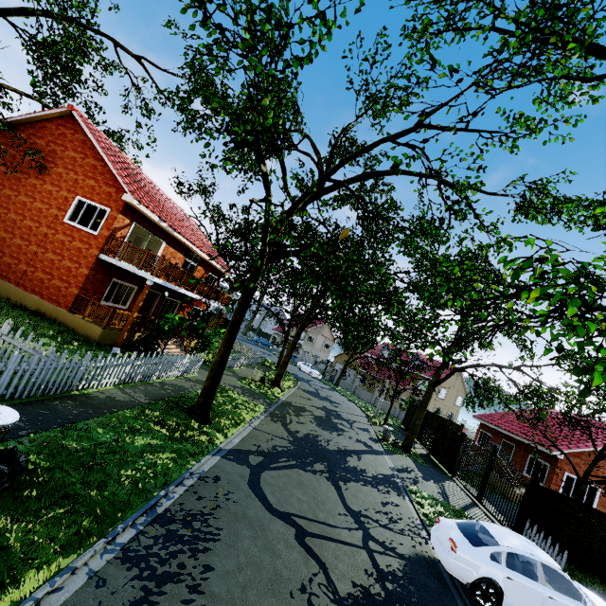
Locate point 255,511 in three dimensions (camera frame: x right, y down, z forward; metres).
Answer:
(-1.10, 4.81, 6.98)

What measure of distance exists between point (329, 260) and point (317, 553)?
726 cm

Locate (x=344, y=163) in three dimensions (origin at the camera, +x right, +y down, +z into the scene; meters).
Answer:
(1.44, -4.88, 10.58)

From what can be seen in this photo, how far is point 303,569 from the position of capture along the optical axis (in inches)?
230

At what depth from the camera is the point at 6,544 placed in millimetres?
3973

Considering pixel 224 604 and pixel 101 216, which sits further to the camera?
pixel 101 216

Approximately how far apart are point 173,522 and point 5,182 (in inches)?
742

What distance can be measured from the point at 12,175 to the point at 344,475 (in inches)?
831

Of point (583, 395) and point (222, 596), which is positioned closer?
point (583, 395)

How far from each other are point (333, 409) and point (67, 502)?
20.9 m

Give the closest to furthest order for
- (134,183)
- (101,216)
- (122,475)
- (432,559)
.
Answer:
(122,475) → (432,559) → (134,183) → (101,216)

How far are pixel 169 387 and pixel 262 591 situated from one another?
8.91 meters

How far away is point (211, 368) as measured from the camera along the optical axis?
435 inches

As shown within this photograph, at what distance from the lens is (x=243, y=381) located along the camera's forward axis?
19750 mm

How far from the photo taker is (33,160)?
48.4ft

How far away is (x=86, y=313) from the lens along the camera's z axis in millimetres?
13727

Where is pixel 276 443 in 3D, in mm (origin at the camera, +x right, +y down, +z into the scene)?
(-1009, 5449, 11742)

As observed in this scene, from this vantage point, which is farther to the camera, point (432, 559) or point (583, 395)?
point (432, 559)

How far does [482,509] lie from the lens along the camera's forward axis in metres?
14.2

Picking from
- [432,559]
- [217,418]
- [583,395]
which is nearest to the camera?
[583,395]

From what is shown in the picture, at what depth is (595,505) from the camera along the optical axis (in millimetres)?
17562

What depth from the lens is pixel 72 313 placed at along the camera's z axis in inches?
540

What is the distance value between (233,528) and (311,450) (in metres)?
6.97
